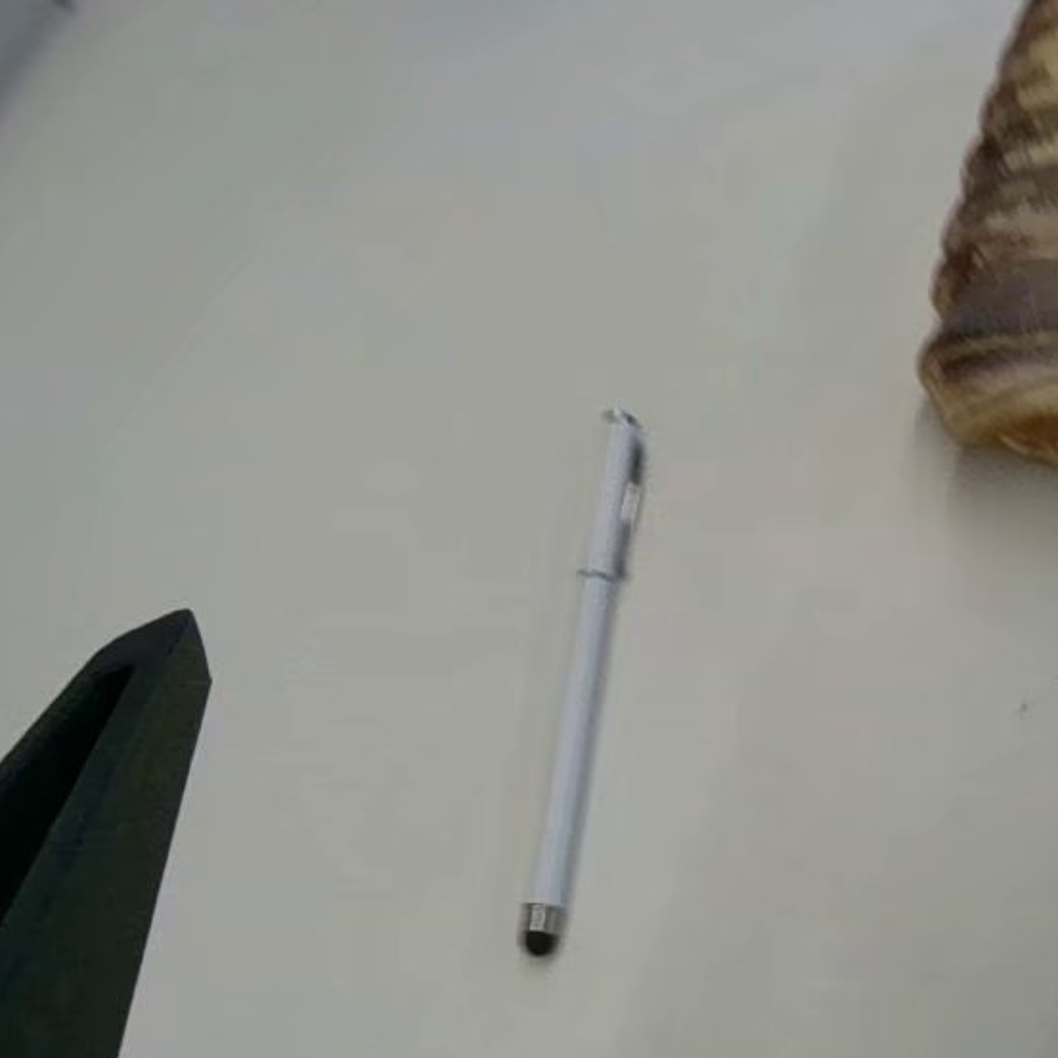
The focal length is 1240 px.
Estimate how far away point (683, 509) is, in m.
0.31
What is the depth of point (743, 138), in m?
0.35
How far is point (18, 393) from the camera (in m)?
0.37
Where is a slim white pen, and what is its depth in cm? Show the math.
Location: (622, 465)
Endpoints: (540, 956), (630, 416)
Size in the image = √((630 − 540)² + (956 − 416)²) = 547 px
Actual size ≈ 14.0 cm
Depth = focal length × actual size ÷ size in the image = 1240 × 14.0 ÷ 547 = 31.7 cm
